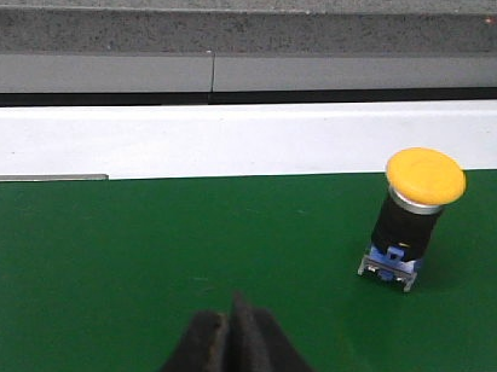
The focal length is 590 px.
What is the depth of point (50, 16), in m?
0.471
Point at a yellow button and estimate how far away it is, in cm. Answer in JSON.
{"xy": [425, 175], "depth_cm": 29.1}
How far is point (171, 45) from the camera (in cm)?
50.3
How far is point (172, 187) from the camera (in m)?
0.380
